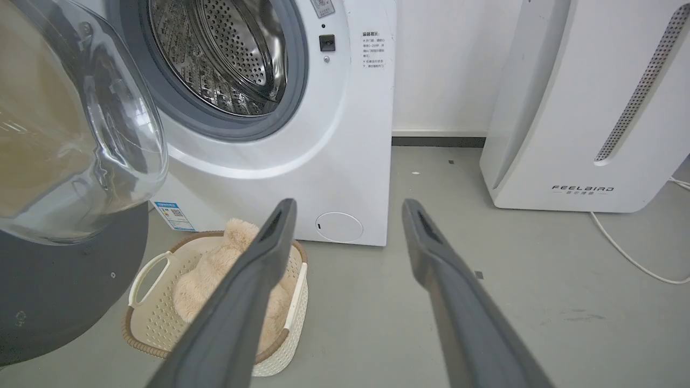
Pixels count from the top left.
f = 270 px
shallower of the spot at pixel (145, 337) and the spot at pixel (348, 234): the spot at pixel (145, 337)
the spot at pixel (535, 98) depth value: 55.4 cm
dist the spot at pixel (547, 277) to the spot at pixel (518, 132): 34.0 cm
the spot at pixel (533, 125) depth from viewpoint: 56.6 cm
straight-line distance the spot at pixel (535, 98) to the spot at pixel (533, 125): 5.6 cm
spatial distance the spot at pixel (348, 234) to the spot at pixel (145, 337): 43.1 cm
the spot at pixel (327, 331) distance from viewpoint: 53.6 cm
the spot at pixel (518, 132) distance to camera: 61.7 cm
